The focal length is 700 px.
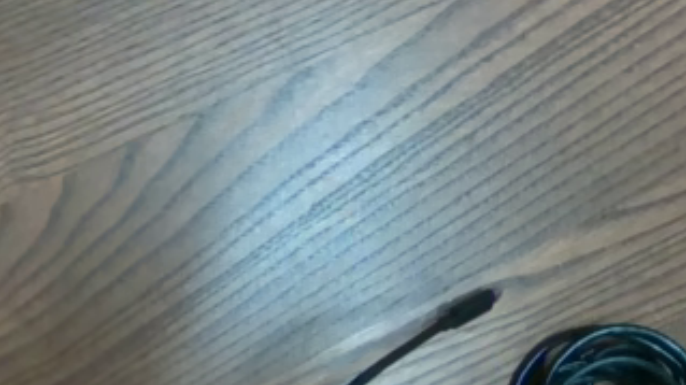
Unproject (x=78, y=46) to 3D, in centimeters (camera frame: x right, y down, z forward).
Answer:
(-11.8, -6.5, 30.8)

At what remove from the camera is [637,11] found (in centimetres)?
35.2

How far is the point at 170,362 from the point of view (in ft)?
0.971

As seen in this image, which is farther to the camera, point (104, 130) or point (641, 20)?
point (641, 20)

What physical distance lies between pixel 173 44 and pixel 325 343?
15.0 cm

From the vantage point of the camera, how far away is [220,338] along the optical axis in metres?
0.301

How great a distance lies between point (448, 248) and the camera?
1.057 feet

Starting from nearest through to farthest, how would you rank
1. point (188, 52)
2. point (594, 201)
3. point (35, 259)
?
point (35, 259) → point (188, 52) → point (594, 201)

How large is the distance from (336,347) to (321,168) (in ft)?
0.263

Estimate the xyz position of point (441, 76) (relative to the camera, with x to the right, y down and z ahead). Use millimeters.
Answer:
(45, -53, 333)

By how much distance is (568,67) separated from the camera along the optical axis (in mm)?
343

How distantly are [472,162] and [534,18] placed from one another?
0.075 m

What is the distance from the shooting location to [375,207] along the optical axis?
0.319 m

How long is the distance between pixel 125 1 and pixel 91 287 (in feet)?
0.421

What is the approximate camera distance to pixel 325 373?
1.003 ft

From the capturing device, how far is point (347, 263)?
12.36 inches

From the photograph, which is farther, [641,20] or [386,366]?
[641,20]

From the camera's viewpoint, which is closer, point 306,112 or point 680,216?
point 306,112

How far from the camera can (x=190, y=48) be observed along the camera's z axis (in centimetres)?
31.6

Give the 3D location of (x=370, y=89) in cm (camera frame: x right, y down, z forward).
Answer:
(1.2, -4.6, 32.6)

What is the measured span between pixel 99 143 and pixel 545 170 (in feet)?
0.665

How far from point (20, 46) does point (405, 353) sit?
0.717 feet

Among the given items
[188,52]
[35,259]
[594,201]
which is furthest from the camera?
[594,201]
